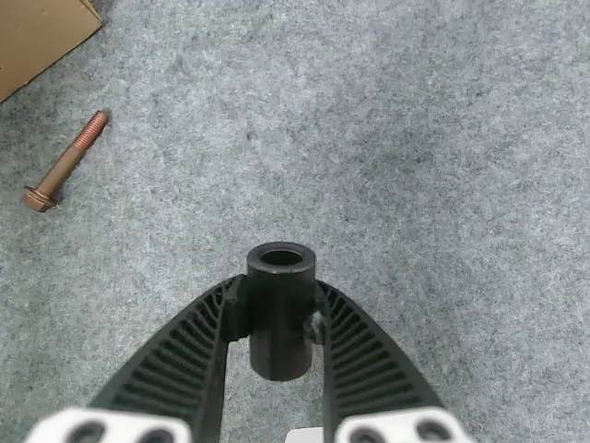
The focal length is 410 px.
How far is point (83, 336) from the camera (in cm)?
26.2
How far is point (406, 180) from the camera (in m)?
0.258
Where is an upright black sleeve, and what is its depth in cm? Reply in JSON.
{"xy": [279, 318], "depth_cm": 12.2}
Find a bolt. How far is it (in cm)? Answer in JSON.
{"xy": [64, 162], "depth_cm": 26.7}
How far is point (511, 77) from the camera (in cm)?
26.2
